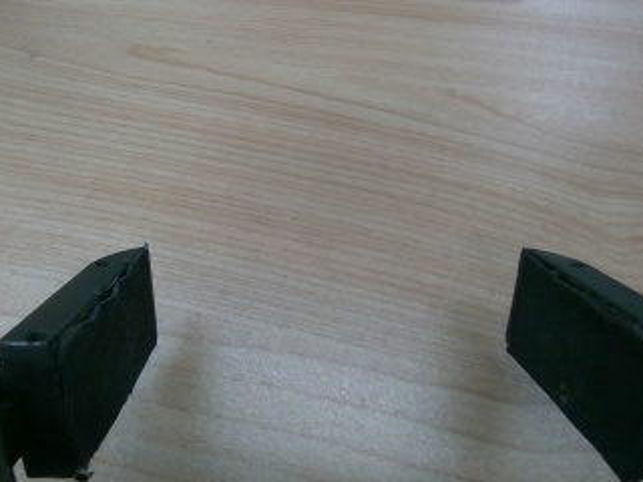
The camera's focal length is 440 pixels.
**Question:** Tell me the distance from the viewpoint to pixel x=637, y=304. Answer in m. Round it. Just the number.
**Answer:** 0.07

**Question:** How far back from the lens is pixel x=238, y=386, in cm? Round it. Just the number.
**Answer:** 10

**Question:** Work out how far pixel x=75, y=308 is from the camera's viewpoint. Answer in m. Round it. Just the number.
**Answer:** 0.07

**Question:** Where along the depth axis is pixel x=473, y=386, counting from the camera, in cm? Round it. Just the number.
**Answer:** 11

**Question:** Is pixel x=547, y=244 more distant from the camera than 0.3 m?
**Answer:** No

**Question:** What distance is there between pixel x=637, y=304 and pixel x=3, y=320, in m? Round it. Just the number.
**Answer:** 0.14

